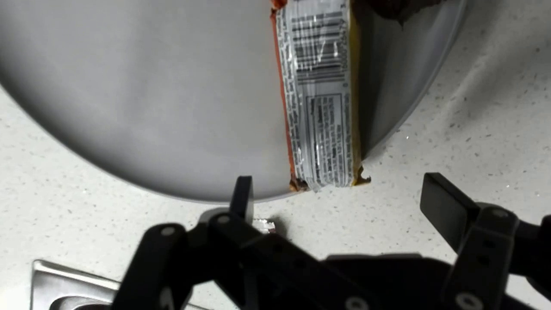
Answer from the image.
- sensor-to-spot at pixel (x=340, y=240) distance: 0.25 meters
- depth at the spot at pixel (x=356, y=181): 0.19 meters
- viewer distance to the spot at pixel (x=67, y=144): 0.21 meters
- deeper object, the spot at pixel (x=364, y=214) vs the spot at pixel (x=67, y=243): The spot at pixel (x=67, y=243)
